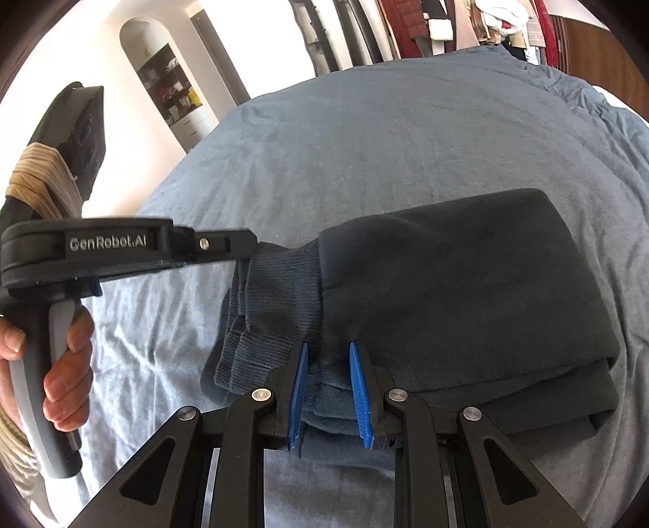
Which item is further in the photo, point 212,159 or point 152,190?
point 152,190

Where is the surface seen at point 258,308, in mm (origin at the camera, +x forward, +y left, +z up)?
(142, 40, -17)

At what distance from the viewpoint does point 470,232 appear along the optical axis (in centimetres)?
14.2

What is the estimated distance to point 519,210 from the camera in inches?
5.27

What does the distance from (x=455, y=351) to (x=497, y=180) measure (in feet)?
0.712

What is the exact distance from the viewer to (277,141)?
0.457 m

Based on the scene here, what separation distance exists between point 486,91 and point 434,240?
591mm

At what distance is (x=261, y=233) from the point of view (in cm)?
27.9

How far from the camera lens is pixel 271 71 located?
3.882ft

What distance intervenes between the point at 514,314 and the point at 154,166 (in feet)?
8.094

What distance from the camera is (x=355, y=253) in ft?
0.481

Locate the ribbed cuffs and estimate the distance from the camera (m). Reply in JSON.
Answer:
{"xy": [276, 300], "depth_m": 0.143}

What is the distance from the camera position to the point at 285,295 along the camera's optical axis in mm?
144

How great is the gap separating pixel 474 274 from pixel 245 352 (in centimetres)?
14.2

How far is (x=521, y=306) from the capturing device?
11.1 centimetres

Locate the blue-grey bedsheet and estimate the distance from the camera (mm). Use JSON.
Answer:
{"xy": [385, 142], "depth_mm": 322}

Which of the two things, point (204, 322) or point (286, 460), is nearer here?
point (286, 460)

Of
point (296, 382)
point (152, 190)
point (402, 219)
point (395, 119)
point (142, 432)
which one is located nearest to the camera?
point (296, 382)

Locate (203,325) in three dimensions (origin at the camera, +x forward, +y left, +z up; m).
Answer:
(0.230, 0.126, -0.048)
